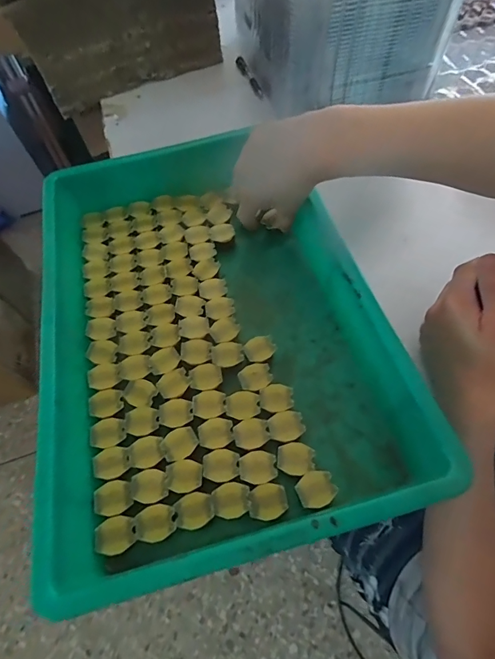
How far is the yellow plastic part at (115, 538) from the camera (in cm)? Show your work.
Endpoints: (94, 535), (136, 535)
Physical size ≈ 3.2 cm
Size in pixels = 136 - 94 = 42 px
Focal length ≈ 370 px
Distance from the camera = focal length * physical size / size in pixels = 370 * 3.2 / 42 = 28.2 cm
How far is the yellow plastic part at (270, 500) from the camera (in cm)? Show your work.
Endpoints: (249, 502), (287, 502)
Physical size ≈ 3.0 cm
Size in pixels = 287 - 249 = 38 px
Distance from the camera = focal length * physical size / size in pixels = 370 * 3.0 / 38 = 29.2 cm
